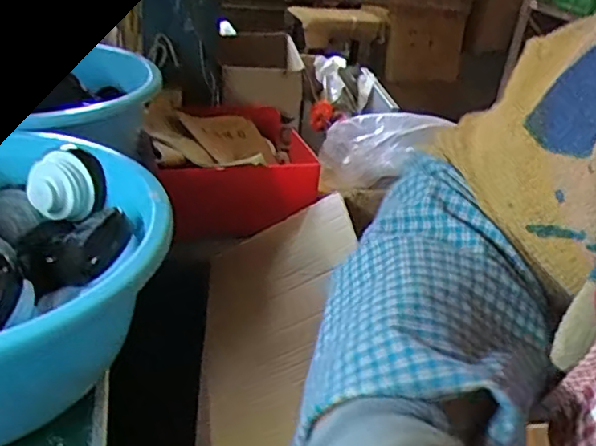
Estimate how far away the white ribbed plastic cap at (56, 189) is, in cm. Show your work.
Edge pixels: (60, 150), (60, 220)
Physical span ≈ 6.8 cm
Span in the image = 220 - 150 = 70 px
Focal length ≈ 610 px
Distance from the camera = focal length × physical span / span in the image = 610 × 6.8 / 70 = 59.3 cm
